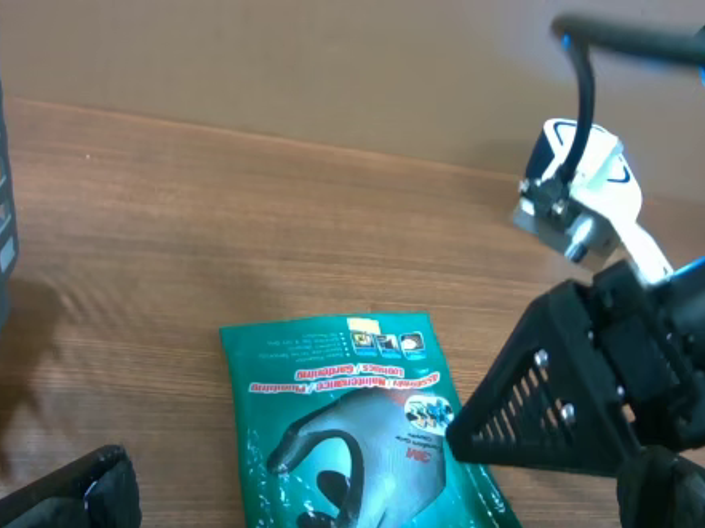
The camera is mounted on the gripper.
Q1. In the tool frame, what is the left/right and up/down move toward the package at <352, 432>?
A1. left 0.02 meters, down 0.11 meters

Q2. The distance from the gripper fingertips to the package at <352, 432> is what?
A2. ~0.18 meters

